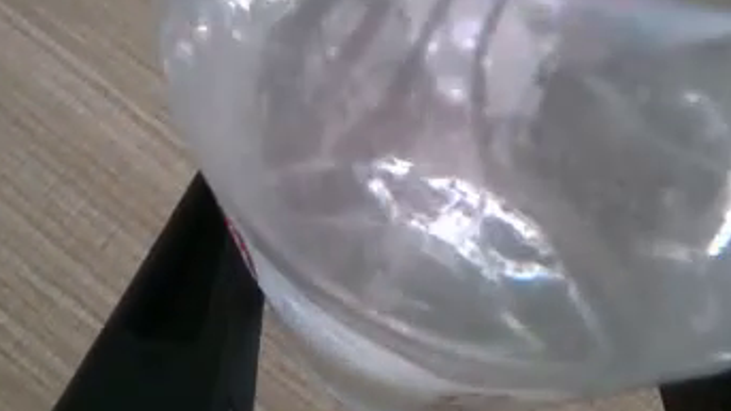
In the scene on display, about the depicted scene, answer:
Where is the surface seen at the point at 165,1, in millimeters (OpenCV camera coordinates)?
(-64, -66, 221)

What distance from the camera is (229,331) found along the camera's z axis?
3.34 inches

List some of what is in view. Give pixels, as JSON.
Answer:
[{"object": "bottle", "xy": [548, 103]}]

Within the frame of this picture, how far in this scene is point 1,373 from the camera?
18.5 centimetres

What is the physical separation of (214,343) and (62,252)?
0.131 m

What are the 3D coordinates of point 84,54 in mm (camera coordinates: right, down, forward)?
(-86, -47, 213)

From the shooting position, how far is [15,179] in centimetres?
20.0

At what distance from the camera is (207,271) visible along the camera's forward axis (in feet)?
0.295

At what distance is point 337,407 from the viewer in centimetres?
18.8

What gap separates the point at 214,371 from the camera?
0.258ft

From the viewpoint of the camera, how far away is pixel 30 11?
217 mm

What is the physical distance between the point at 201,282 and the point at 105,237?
120mm

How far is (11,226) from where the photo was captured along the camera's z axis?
0.196m
